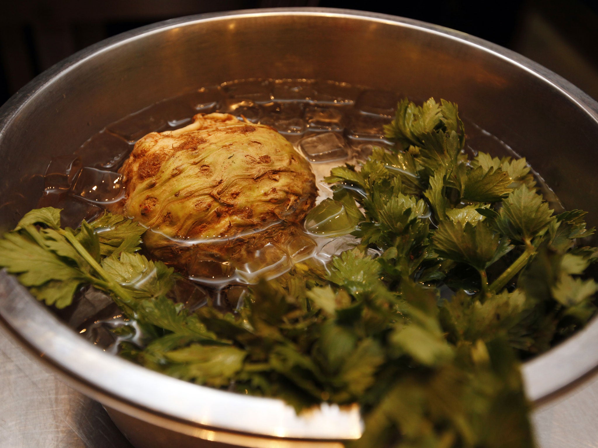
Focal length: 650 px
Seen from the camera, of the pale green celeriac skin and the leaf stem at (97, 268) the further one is the pale green celeriac skin.
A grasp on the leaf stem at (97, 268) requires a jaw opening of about 4 millimeters.
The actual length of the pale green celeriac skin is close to 117 millimeters.
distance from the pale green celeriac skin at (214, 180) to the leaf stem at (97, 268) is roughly 94 millimeters
